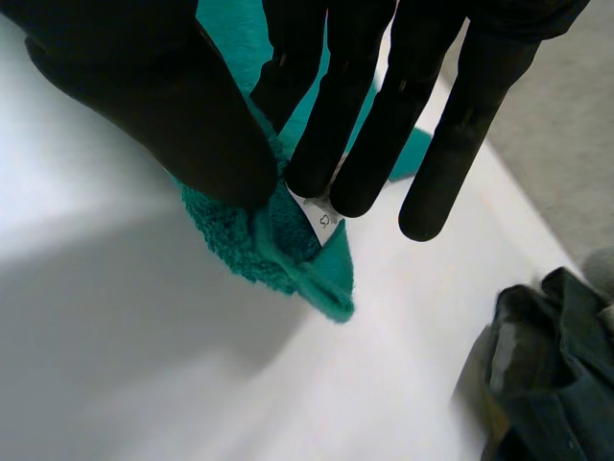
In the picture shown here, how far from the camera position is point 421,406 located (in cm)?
23.6

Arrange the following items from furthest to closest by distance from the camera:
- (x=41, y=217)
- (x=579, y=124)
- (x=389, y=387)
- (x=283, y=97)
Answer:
(x=579, y=124), (x=389, y=387), (x=41, y=217), (x=283, y=97)

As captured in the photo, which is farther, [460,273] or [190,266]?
[460,273]

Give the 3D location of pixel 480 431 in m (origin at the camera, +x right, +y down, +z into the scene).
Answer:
(0.121, 0.140, 0.257)

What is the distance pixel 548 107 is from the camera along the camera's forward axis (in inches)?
20.43

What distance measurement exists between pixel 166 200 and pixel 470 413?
0.243 meters

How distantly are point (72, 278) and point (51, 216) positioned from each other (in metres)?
0.030

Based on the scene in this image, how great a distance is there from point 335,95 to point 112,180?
0.401 feet

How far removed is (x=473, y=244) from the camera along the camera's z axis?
1.210 feet

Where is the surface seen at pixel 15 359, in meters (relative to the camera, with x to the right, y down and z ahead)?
(-0.107, 0.049, 0.139)

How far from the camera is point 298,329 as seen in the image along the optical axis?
208mm

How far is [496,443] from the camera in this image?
24.9cm

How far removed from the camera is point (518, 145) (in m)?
0.556

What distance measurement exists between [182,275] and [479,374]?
0.758ft

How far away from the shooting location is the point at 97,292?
163 millimetres

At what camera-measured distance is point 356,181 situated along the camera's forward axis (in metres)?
0.130

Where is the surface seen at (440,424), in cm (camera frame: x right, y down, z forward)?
(8.7, 12.6, 23.9)

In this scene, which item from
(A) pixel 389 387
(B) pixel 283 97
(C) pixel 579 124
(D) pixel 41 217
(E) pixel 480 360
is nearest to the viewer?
(B) pixel 283 97

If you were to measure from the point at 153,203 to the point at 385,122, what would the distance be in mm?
125

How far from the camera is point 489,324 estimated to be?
32.0 centimetres

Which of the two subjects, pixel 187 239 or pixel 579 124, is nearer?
pixel 187 239

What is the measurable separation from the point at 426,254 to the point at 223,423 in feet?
0.688

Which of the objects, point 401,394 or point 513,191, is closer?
point 401,394
